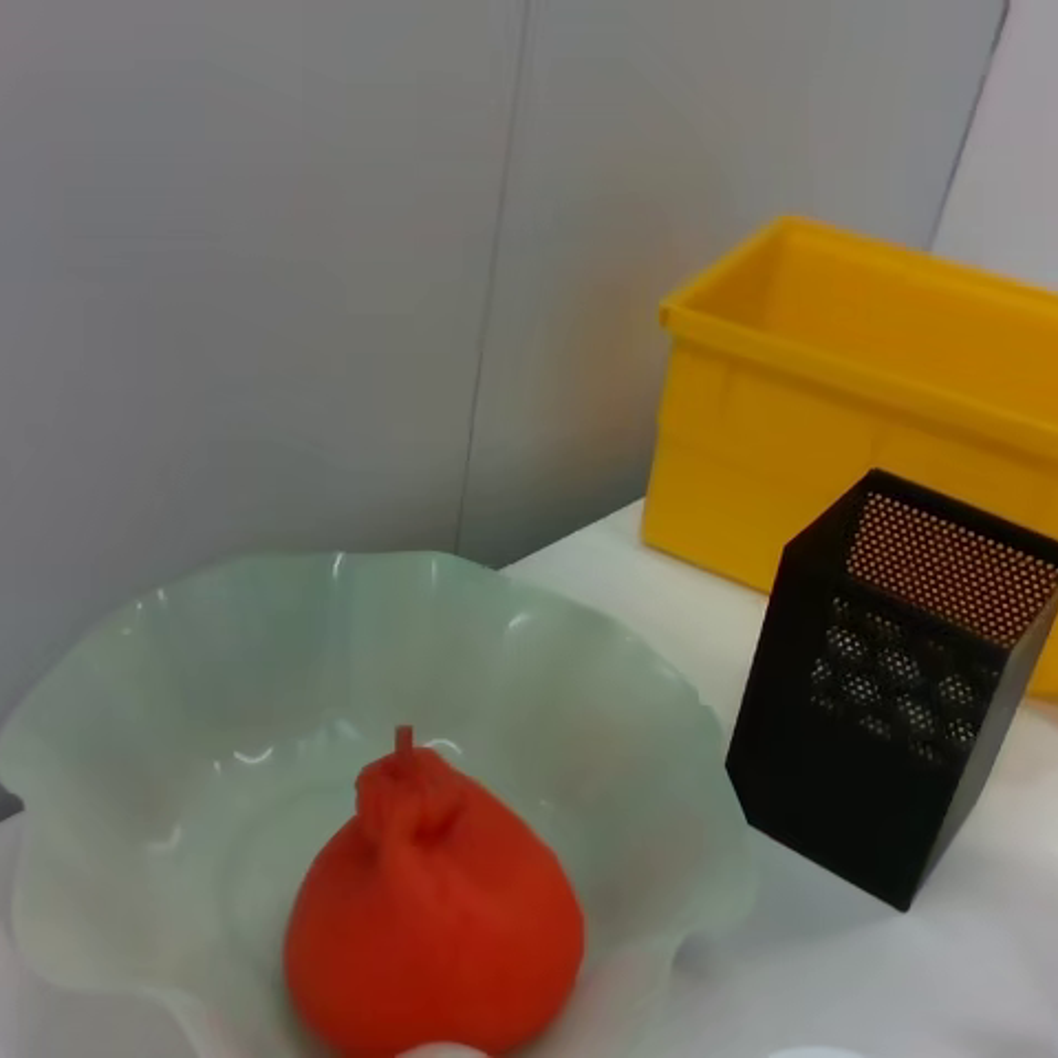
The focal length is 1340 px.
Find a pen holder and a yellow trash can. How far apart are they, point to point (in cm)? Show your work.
Pen holder: pixel (856, 737), depth ≈ 41.8 cm
Yellow trash can: pixel (1056, 439), depth ≈ 46.9 cm
Offset across the image ≈ 12.7 cm
Depth offset = 46.9 − 41.8 = 5.1 cm
Total distance = √(offset across the image² + depth offset²) = √(12.7² + 5.1²) = 13.7 cm
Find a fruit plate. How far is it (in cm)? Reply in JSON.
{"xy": [190, 748], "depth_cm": 43.5}
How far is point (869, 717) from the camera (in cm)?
41.3
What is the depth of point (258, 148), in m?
0.42
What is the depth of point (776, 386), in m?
0.52
